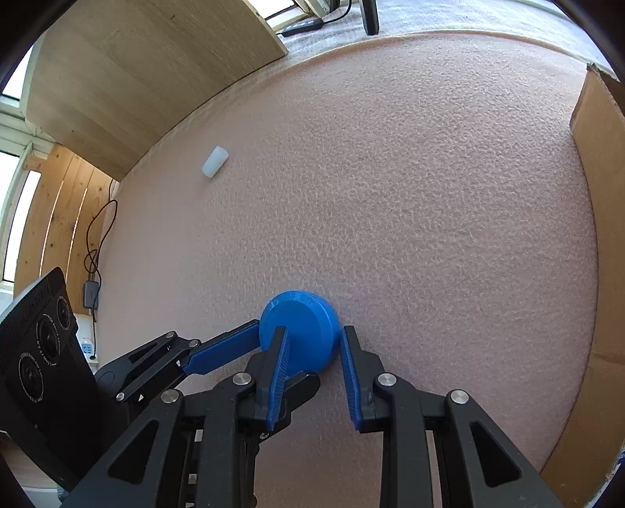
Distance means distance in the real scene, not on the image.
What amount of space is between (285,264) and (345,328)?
0.058 metres

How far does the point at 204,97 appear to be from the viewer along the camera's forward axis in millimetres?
263

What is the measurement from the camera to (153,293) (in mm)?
234

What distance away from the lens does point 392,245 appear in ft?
0.398

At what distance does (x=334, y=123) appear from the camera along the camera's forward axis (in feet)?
0.495

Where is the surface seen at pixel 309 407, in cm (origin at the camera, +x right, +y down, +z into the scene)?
(-0.2, 8.1, 12.7)

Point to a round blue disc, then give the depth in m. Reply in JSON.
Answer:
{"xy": [301, 332], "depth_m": 0.119}

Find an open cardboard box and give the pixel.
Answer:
(598, 195)

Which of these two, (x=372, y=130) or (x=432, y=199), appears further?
(x=372, y=130)

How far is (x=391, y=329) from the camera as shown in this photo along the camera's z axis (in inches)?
4.54

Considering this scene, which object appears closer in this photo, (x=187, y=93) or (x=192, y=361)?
(x=192, y=361)

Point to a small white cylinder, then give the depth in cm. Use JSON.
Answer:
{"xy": [215, 162], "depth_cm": 20.3}

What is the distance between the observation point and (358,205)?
0.133m

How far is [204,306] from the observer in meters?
0.182

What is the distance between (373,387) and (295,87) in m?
0.240

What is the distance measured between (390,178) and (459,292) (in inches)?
2.86

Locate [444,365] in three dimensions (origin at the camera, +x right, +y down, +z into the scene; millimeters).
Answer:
(64, 46, 99)

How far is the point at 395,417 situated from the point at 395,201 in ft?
0.348

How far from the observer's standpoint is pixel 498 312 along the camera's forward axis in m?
0.090

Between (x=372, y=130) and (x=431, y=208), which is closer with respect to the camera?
(x=431, y=208)
